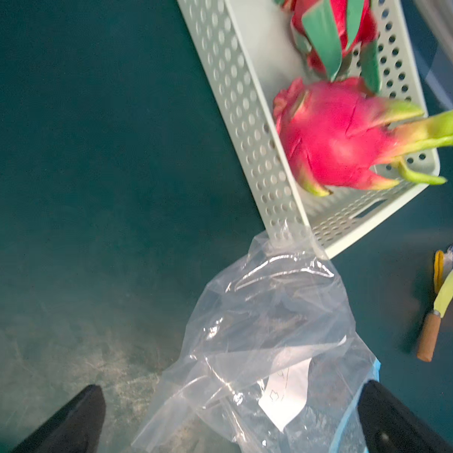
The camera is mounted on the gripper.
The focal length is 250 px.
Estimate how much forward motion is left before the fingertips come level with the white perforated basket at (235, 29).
Estimated 19.5cm.

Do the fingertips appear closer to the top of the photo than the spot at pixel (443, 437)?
Yes.

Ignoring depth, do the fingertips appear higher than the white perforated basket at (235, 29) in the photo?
No.

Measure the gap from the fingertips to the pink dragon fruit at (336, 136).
Around 23.9cm, I'd say.

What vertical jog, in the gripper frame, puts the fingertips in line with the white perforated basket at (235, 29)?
It's 14.0cm up in the gripper's frame.

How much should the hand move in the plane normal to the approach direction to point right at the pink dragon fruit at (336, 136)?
The gripper should go 10.6cm right and 6.2cm up.

